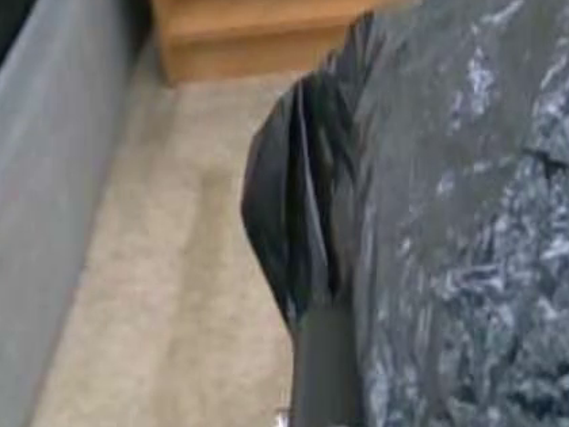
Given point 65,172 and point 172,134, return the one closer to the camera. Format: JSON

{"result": "point 65,172"}

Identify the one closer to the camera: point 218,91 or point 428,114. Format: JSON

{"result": "point 428,114"}

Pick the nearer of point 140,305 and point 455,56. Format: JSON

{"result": "point 455,56"}

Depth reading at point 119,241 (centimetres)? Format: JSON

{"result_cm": 84.8}

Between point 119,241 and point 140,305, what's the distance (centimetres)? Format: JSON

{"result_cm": 10.4}

